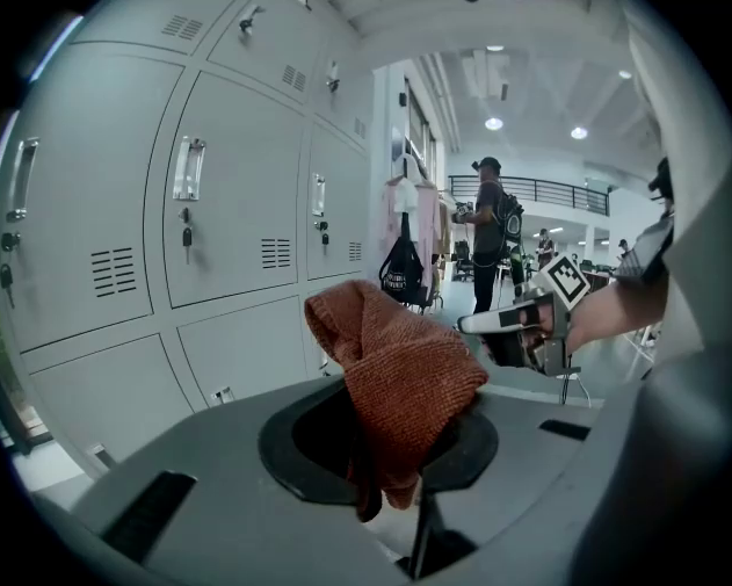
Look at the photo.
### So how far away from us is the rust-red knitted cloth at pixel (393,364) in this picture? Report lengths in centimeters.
About 6.8 cm from the camera.

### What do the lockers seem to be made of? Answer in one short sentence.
The lockers seem to be made of painted metal.

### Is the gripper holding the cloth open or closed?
Closed on the cloth

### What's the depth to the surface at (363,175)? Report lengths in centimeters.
The camera is 52.1 cm from the surface at (363,175).

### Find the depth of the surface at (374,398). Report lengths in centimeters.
Approximately 6.8 cm.

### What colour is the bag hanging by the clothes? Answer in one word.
Black

